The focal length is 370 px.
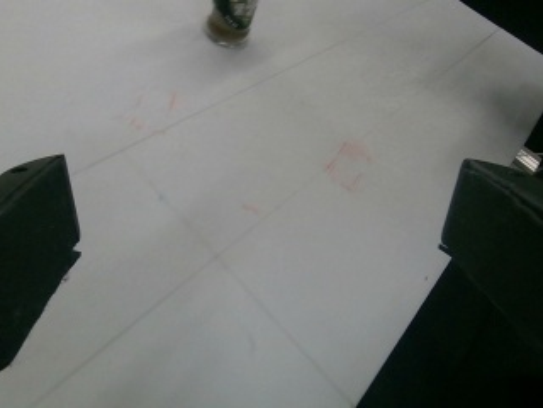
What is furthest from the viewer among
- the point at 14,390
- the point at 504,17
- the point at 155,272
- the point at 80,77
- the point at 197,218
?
the point at 504,17

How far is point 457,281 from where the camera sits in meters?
0.261

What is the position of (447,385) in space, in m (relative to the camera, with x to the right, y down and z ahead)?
(0.097, 0.101, 0.214)

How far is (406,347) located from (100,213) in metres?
0.191

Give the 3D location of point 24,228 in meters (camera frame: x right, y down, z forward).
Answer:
(-0.045, 0.005, 0.063)

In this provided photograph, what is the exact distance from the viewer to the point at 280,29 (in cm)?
36.0

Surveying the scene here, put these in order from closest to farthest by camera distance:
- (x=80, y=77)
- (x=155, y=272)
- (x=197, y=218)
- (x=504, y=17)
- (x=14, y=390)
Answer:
(x=14, y=390)
(x=155, y=272)
(x=197, y=218)
(x=80, y=77)
(x=504, y=17)

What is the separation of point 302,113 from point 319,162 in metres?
0.050

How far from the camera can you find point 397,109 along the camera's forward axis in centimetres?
35.3

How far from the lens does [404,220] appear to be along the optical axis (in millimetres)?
277

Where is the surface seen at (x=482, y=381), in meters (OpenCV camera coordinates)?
(0.121, 0.102, 0.223)

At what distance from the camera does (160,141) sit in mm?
239

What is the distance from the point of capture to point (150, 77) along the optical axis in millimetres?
266

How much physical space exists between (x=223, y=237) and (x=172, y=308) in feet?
0.170

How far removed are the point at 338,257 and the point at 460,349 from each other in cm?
8.8

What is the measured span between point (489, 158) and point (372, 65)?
5.58 inches

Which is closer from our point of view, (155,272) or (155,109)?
(155,272)

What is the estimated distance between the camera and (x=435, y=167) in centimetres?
32.5

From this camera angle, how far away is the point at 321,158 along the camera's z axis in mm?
282

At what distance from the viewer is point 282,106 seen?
29.9 cm

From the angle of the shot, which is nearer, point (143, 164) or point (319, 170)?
point (143, 164)

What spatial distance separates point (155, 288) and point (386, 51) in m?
0.351

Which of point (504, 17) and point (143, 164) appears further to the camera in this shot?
point (504, 17)
